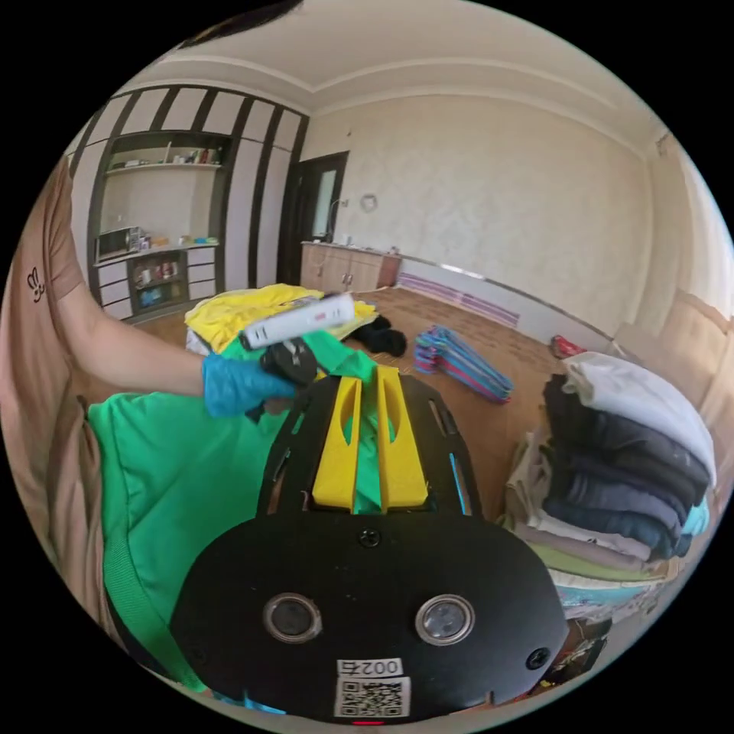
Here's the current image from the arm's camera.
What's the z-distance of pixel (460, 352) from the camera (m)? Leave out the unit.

0.70

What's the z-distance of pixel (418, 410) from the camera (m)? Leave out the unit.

0.09

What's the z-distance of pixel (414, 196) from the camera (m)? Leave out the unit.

2.00

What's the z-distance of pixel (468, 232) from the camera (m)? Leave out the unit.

1.87

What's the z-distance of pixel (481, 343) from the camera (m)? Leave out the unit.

1.22

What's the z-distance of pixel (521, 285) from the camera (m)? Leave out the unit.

1.79

